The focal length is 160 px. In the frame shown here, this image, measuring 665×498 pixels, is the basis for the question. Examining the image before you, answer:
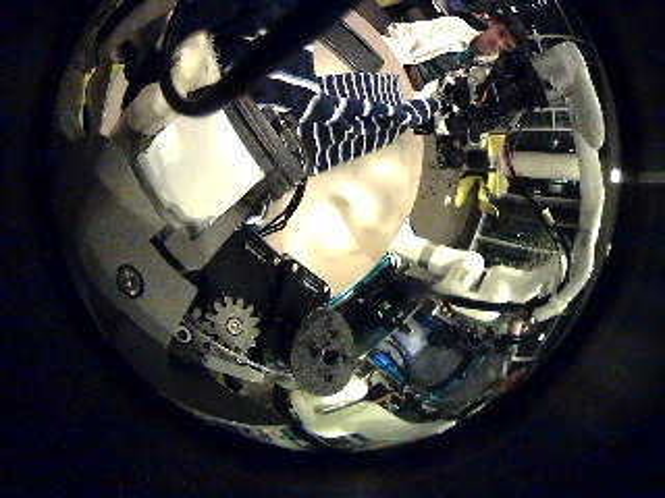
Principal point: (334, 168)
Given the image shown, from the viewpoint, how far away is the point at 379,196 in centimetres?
41.5

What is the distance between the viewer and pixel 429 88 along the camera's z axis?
627 millimetres

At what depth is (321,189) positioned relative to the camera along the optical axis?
0.337 metres

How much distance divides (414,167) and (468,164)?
3.083m

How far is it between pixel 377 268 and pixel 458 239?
10.906 ft

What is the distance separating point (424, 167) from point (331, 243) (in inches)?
69.84

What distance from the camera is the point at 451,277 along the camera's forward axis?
300mm

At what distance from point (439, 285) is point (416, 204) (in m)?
1.520

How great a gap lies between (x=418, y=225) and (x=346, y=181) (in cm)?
184.6

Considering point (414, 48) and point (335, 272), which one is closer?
point (335, 272)

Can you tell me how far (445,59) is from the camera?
0.568 meters

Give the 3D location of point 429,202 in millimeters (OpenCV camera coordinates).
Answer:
(1221, 446, 1826)

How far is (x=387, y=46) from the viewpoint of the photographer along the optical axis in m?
0.438

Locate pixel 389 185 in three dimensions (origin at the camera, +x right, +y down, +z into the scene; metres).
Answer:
(0.155, 0.051, 0.432)

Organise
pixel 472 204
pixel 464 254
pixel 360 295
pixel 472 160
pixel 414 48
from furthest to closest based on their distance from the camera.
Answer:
pixel 472 204 > pixel 472 160 > pixel 414 48 > pixel 360 295 > pixel 464 254

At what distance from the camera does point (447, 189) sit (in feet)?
6.824

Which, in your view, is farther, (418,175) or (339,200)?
(418,175)

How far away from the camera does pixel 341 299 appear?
0.441 m

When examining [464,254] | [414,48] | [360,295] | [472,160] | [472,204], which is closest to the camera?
[464,254]

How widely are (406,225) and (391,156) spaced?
30.5cm

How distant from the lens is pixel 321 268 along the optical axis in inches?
13.35

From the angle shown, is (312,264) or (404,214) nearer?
(312,264)

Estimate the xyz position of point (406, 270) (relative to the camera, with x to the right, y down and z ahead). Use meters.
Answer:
(0.306, 0.442, 0.561)
